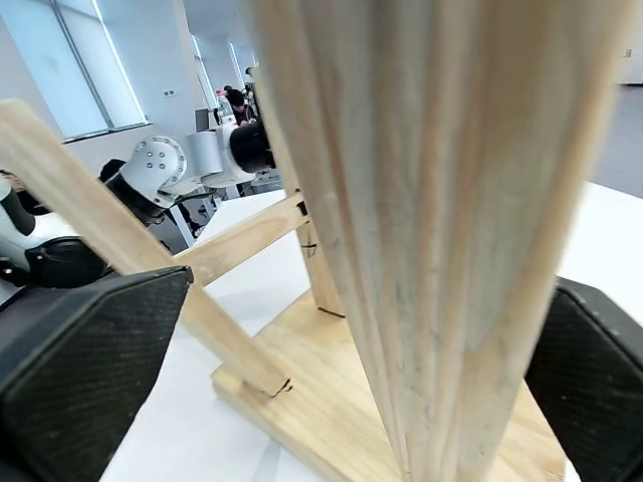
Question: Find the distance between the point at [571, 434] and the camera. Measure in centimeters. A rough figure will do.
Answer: 6 cm.

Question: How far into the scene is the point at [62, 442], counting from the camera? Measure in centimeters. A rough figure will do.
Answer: 5 cm.

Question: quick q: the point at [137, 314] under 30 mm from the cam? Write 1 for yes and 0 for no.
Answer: 0

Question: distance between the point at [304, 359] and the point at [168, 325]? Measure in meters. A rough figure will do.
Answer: 0.20 m.

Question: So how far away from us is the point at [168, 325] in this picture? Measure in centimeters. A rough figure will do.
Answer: 8 cm.

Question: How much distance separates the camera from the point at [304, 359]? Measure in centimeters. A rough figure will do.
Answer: 27 cm.

